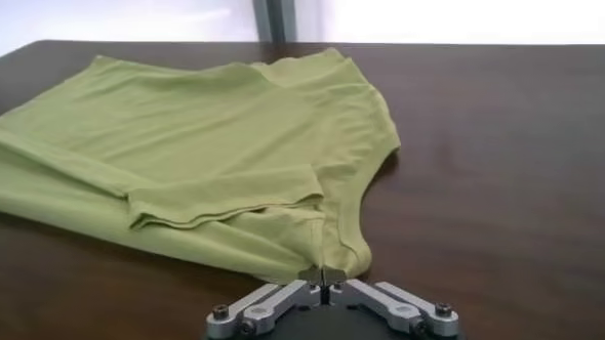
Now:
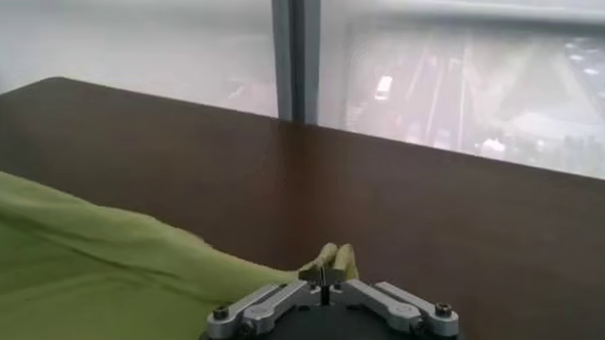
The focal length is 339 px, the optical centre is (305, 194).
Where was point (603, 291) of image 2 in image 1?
[519, 139]
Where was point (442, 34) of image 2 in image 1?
out of view
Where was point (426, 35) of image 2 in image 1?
out of view
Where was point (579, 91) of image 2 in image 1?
out of view
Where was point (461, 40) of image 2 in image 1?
out of view
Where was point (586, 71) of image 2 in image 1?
out of view
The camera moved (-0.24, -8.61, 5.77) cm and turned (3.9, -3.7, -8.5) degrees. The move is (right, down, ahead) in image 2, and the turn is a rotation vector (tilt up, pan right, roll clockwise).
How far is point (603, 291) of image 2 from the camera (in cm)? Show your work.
In image 1: (519, 139)
Lens distortion: small
With the camera's turn undone = (519, 139) rotated by (-3.9, 3.7, 8.5) degrees = (554, 195)
Shift in y = 195 − 291 = -96 px
Pixels from centre = 195 − 194 = 1 px
Depth = (focal length × move down − pixels from centre × move ahead) / shift = (339 × (-8.61) − 1 × 5.77) / (-96) = (-2918.79 − 5.77) / (-96) = -2924.56 / (-96) = 30.5 cm
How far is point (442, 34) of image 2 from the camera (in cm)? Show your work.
In image 1: out of view, so can't triangulate
Depth ≈ 46.7 cm
